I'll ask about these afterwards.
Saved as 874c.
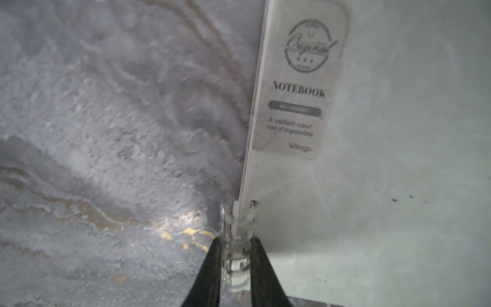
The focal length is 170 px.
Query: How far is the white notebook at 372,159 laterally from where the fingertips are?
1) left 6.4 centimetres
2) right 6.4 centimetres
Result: 2
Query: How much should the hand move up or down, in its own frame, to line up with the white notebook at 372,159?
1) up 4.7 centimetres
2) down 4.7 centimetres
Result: 1
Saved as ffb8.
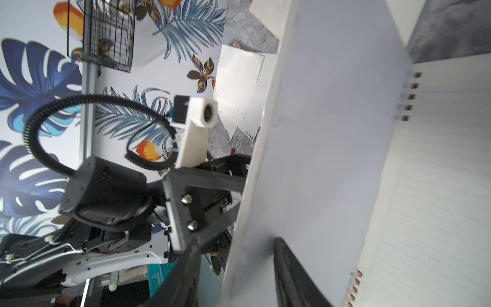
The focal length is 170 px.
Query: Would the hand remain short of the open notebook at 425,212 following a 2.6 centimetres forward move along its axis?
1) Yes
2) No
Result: 1
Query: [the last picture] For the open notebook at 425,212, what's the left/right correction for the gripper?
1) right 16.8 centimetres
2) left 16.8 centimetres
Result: 1
